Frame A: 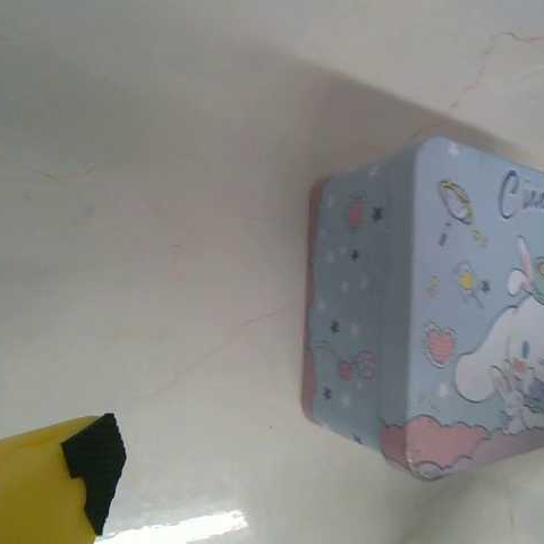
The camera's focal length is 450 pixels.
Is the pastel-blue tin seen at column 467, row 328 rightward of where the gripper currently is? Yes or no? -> Yes
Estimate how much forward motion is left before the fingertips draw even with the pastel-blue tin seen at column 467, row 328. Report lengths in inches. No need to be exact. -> 3 in more.
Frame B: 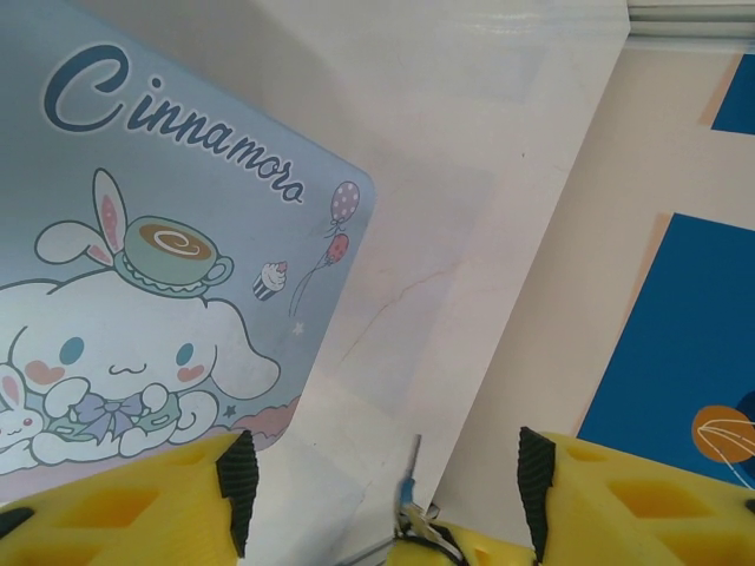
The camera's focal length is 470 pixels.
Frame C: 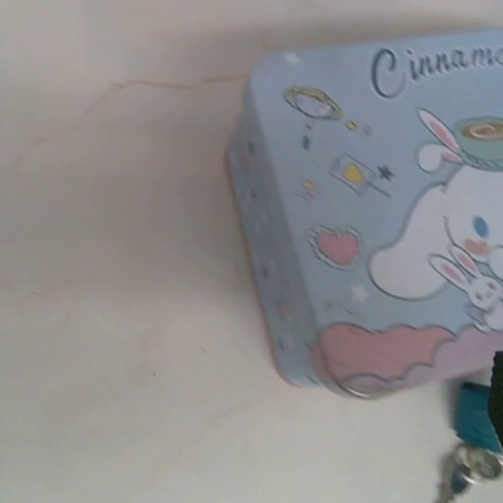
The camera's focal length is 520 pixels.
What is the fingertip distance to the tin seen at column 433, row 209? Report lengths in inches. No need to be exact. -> 5 in away.
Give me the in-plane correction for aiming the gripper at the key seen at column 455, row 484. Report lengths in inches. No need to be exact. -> The offset is 4 in right and 6 in down.
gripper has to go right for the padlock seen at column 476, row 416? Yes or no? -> Yes
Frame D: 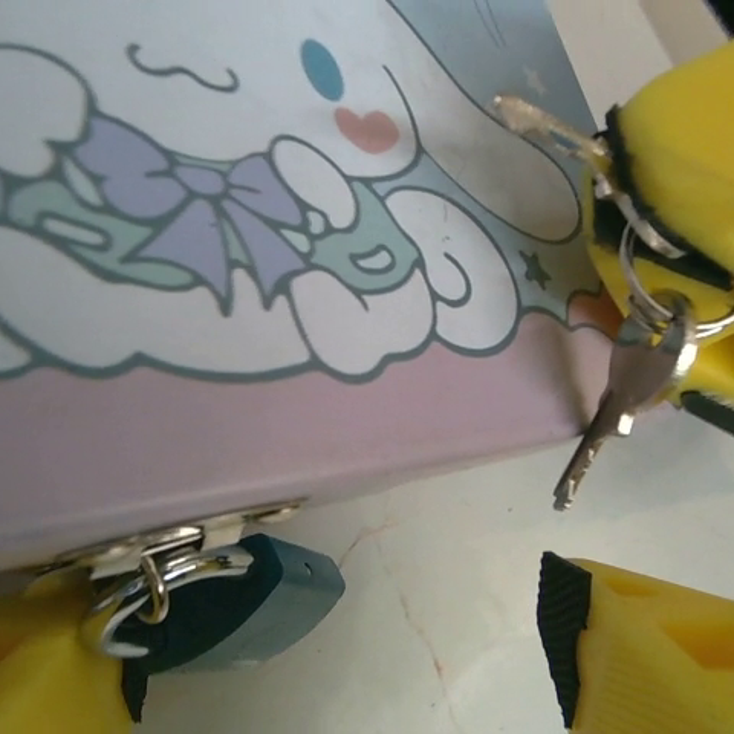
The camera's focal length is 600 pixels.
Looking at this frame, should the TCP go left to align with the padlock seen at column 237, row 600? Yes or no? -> Yes
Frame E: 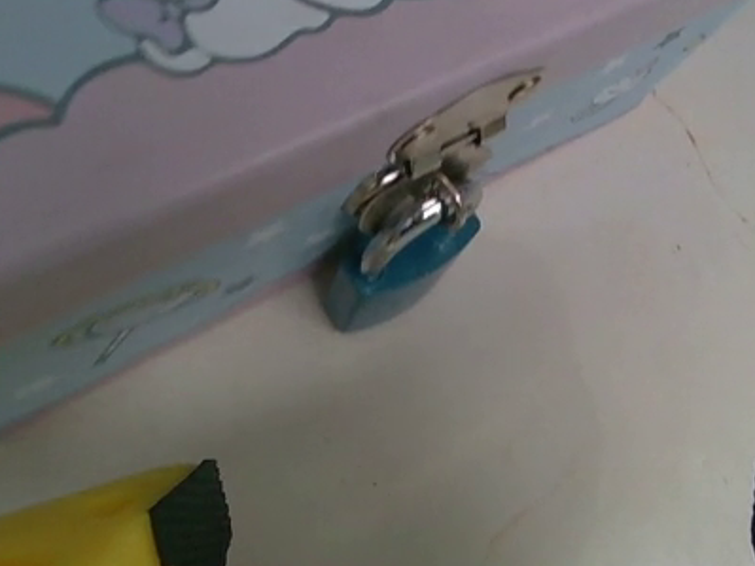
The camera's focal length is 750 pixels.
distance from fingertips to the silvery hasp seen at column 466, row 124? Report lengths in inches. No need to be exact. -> roughly 2 in
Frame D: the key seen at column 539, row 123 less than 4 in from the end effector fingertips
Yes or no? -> Yes
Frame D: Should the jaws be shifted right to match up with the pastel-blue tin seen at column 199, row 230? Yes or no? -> No
